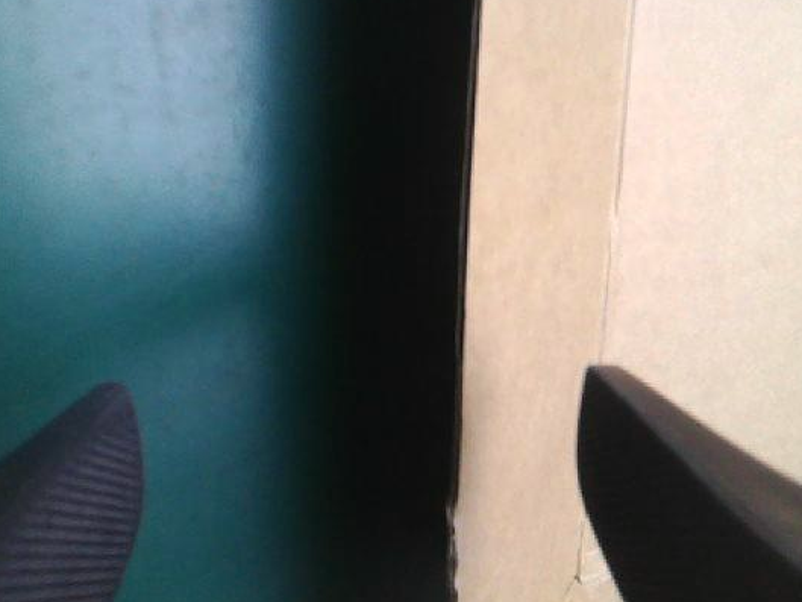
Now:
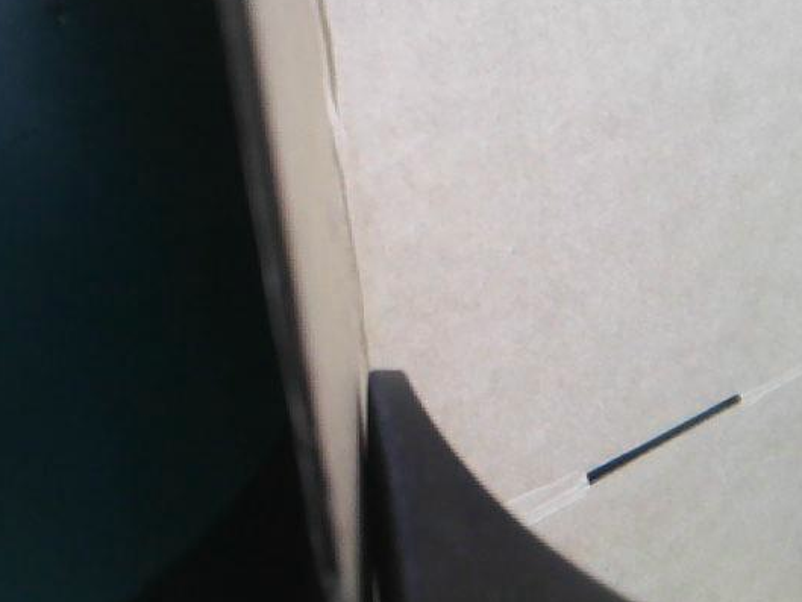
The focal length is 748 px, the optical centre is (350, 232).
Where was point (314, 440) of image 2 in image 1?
on the gripper
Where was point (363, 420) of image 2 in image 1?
on the gripper
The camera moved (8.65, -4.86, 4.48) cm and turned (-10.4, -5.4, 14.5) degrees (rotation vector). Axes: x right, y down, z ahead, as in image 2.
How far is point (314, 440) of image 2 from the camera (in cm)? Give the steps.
Same point in image 1: it moves with the camera, so can't triangulate
Depth by eye ≈ 9.4 cm
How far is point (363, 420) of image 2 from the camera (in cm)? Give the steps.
Same point in image 1: it moves with the camera, so can't triangulate
Depth by eye ≈ 10.5 cm
